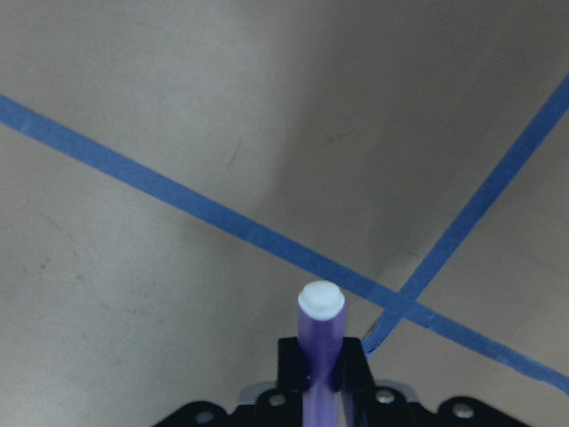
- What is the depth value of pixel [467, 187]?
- Close to 0.172 meters.
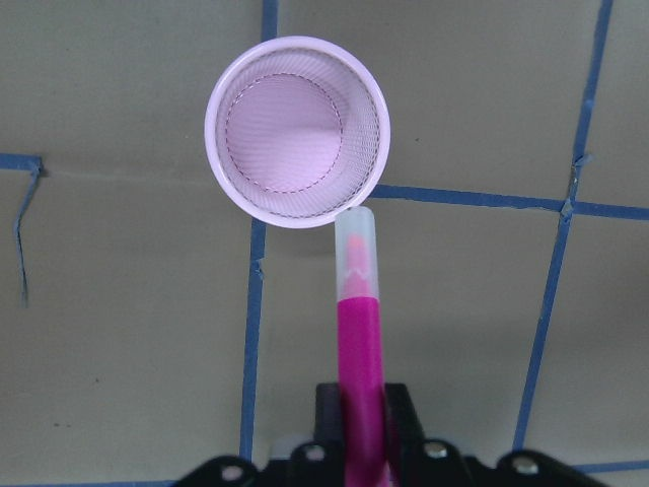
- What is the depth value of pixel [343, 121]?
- Close to 0.311 meters.
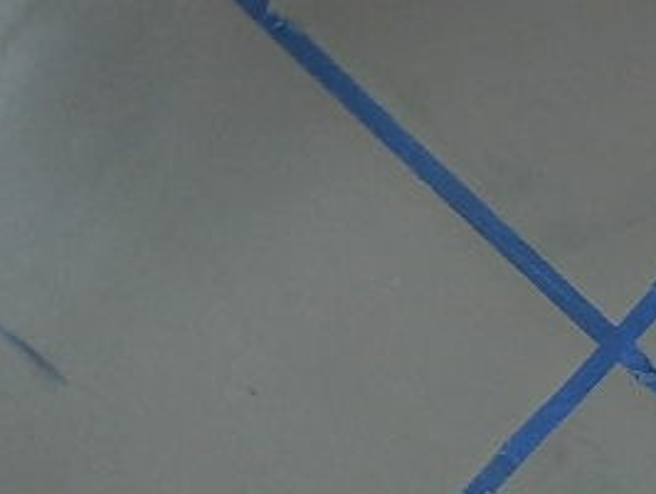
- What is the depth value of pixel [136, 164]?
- Close to 0.453 meters.
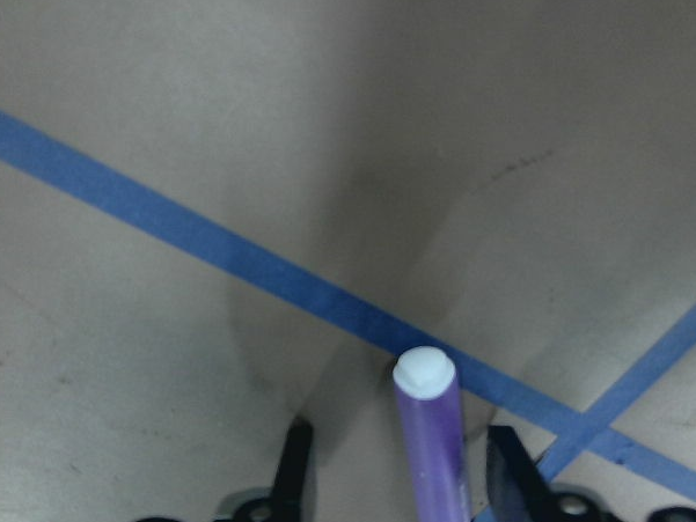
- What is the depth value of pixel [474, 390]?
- Close to 0.147 meters.
